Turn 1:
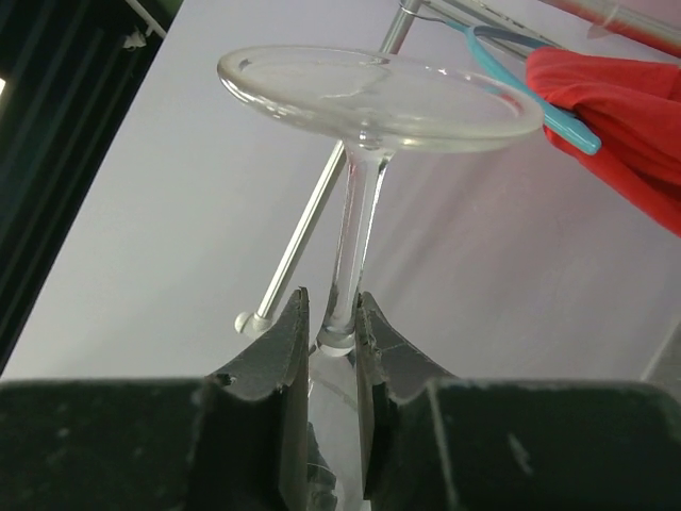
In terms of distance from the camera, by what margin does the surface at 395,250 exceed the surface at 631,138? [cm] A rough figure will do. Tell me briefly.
About 39cm.

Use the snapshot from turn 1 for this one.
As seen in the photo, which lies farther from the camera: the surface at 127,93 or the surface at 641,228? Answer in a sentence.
It's the surface at 127,93.

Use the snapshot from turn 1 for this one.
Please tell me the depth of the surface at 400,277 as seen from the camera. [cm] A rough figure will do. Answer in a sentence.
I'd estimate 70cm.

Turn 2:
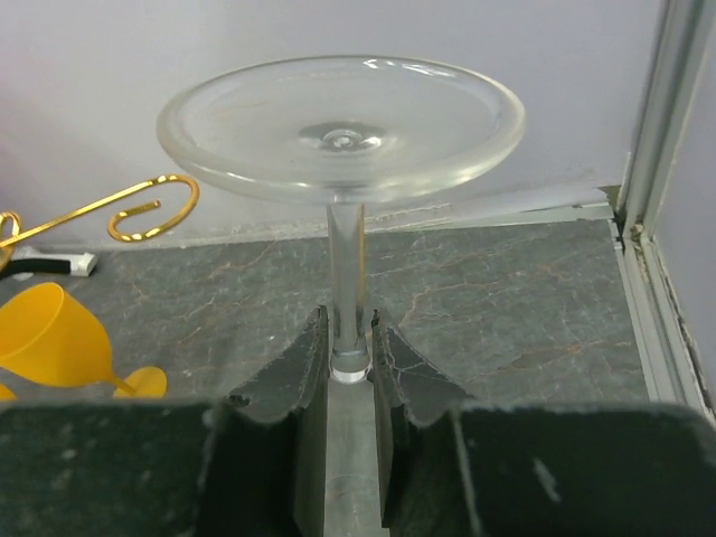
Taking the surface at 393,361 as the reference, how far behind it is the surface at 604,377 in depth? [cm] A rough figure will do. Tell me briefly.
by 28cm

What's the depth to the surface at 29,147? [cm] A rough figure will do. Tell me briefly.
58cm.

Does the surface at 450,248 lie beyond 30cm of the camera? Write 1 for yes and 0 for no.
1

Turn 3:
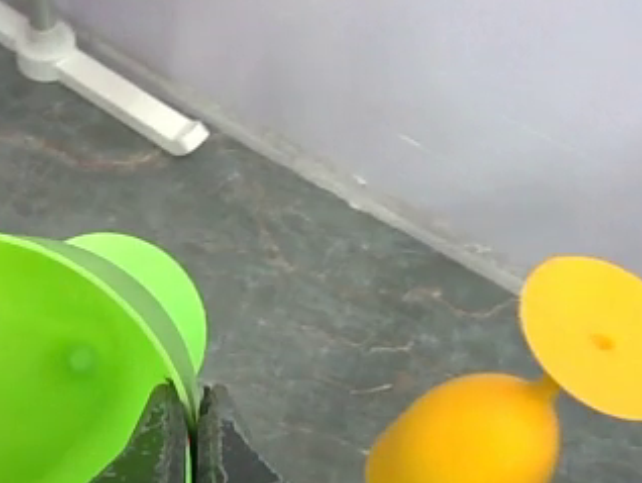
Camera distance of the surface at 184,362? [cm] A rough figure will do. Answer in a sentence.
The camera is 14cm from the surface at 184,362.

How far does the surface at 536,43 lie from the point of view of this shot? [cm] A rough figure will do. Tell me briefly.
Looks like 57cm.

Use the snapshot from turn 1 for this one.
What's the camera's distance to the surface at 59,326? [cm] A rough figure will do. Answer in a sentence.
The surface at 59,326 sits about 73cm away.

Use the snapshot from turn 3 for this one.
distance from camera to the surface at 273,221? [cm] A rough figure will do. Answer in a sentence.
The surface at 273,221 sits about 70cm away.

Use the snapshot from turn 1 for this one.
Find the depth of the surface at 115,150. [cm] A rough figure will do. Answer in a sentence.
I'd say 70cm.

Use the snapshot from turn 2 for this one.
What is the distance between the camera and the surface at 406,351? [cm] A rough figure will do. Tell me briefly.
Estimated at 10cm.

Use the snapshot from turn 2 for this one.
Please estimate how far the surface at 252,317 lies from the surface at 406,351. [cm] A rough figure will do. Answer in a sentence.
My estimate is 46cm.

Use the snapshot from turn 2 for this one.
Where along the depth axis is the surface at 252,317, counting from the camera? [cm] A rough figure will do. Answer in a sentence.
It's about 54cm away.

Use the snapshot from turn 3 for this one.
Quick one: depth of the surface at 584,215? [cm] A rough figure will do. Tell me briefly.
64cm or so.

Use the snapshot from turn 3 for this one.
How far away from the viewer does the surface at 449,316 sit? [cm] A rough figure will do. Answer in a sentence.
That's 68cm.

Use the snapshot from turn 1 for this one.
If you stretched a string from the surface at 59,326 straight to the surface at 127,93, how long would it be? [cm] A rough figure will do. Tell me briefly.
Around 173cm, point to point.

